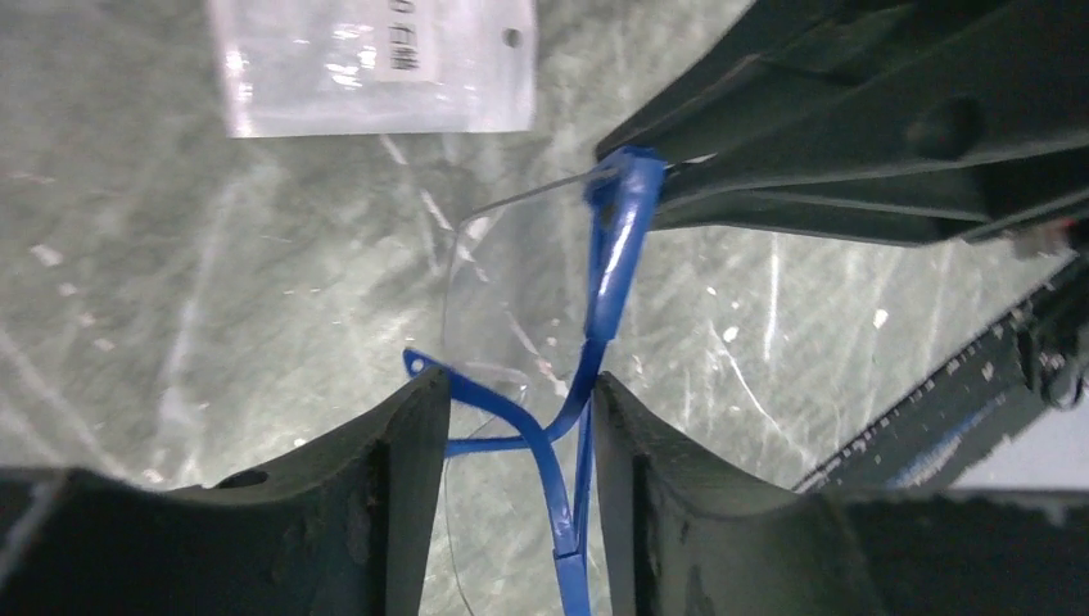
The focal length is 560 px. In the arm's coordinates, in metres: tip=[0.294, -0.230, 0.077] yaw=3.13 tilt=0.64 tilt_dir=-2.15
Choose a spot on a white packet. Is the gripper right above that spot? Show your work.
White packet: pixel (338, 67)
Where the gripper would land: (457, 294)
Gap right in the picture ≈ -0.036 m
Gap up in the picture ≈ 0.080 m
Picture right, in the arm's axes = (cos(yaw), sin(yaw)) = (cos(3.13), sin(3.13)) = (-1.000, 0.012)
Picture up, in the arm's axes = (-sin(yaw), cos(yaw)) = (-0.012, -1.000)
Move = gap right × picture right + gap up × picture up = -0.036 × (-1.000, 0.012) + 0.080 × (-0.012, -1.000) = (0.035, -0.080) m
Goal = tip + move = (0.294, -0.230) + (0.035, -0.080) = (0.329, -0.310) m
Length of the move = √(0.035² + (-0.080)²) = 0.087 m
Lined up (within 0.02 m)? 0.087 ≥ 0.02, so no
